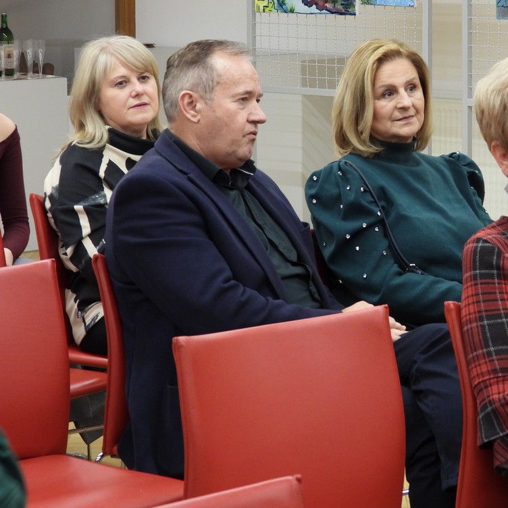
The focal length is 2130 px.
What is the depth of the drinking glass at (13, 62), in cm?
980.0
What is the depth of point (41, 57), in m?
9.896
